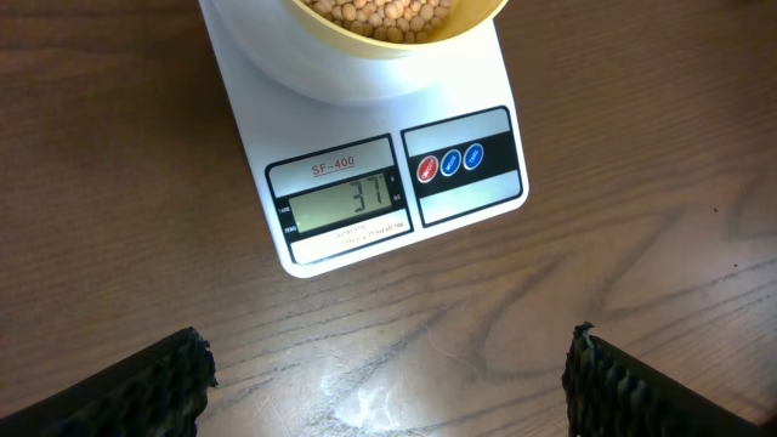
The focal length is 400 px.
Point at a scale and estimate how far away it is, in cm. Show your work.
Location: (381, 138)
Edge pixels: (243, 142), (503, 62)
Apparent size = √((503 - 243)² + (142 - 62)²) = 272 px
Physical size ≈ 15.1 cm
Distance from the camera = focal length · physical size / apparent size = 400 · 15.1 / 272 = 22.2 cm
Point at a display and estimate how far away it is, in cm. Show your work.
Location: (357, 198)
Edge pixels: (294, 216), (387, 189)
Apparent size = √((387 - 294)² + (216 - 189)²) = 97 px
Physical size ≈ 5.1 cm
Distance from the camera = focal length · physical size / apparent size = 400 · 5.1 / 97 = 21.0 cm
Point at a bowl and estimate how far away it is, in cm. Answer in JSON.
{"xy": [349, 40], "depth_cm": 14.5}
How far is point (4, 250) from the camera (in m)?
0.185
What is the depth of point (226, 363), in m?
0.211
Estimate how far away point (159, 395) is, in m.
0.080
